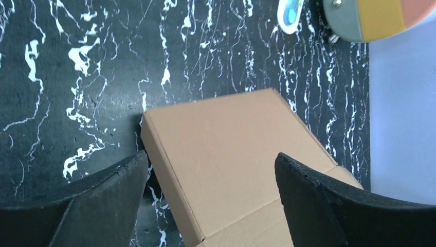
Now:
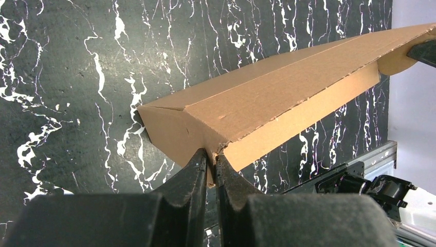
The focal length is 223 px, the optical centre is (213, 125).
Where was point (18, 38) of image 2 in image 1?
[93, 74]
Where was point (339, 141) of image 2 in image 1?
hidden
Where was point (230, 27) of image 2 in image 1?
[246, 88]
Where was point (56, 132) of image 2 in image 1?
[99, 151]
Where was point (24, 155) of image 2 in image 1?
[69, 167]
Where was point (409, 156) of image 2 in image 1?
hidden
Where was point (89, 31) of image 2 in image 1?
[144, 76]
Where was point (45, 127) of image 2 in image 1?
[92, 146]
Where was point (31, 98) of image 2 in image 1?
[88, 120]
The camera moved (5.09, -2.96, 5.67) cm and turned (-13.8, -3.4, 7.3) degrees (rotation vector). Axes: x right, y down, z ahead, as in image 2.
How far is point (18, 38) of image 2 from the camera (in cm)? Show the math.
Same point in image 1: (93, 74)
Lens distortion: small
Corrected for the turn = (93, 74) rotated by (13.8, 3.4, -7.3) degrees = (92, 32)
Parallax in x = 92 - 18 = 74 px
Pixels from centre = 92 - 213 = -121 px
Depth = (focal length * move right - pixels from centre * move ahead) / parallax = (223 * 5.09 - (-121) * 5.67) / 74 = (1135.07 - (-686.07)) / 74 = 1821.14 / 74 = 24.6 cm
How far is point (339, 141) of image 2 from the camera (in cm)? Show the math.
Same point in image 1: hidden, so can't triangulate
Depth ~ 56.4 cm
